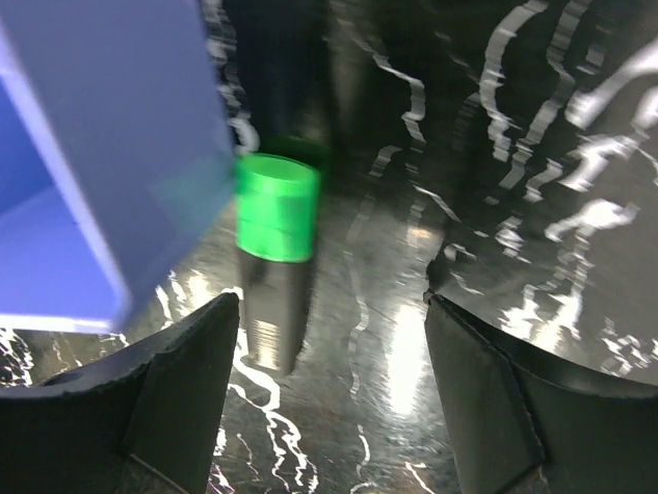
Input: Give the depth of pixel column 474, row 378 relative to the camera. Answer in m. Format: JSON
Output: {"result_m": 0.099}
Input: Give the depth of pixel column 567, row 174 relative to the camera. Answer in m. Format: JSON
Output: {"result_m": 0.118}
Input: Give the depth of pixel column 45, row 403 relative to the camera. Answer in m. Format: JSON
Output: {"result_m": 0.053}
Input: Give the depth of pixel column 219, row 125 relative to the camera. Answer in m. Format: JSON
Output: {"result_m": 0.131}
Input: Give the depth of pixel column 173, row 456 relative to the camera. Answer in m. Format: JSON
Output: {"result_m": 0.091}
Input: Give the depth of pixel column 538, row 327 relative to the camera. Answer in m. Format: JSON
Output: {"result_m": 0.152}
